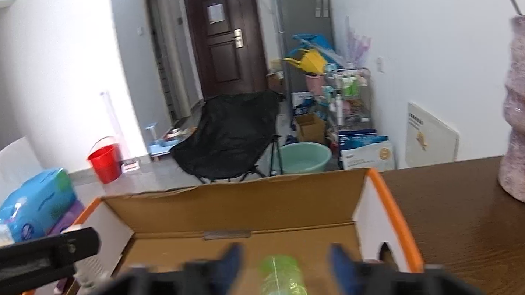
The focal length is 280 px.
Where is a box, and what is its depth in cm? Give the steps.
Location: (309, 125)
Edge pixels: (296, 128), (324, 128)
Apparent size = 324 - 296 = 28 px
True size ≈ 21.6 cm
Depth = focal length · true size / apparent size = 280 · 21.6 / 28 = 216.0 cm
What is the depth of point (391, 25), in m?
1.162
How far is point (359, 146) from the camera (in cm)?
156.9
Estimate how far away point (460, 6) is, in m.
0.610
